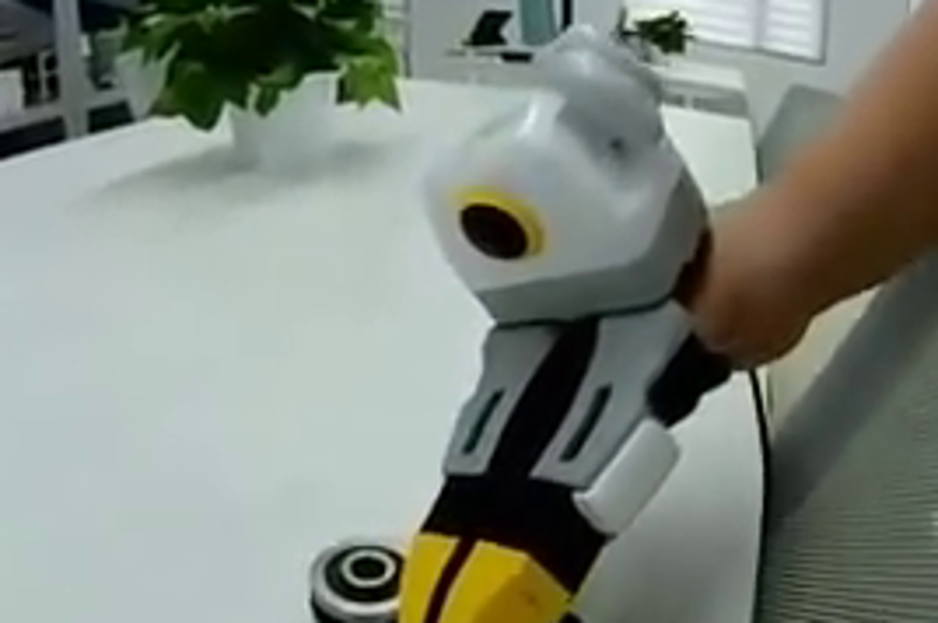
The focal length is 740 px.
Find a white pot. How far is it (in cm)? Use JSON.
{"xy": [288, 138], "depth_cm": 92.3}
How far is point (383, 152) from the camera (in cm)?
101.6
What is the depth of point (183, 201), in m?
0.81
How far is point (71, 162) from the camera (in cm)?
107.3
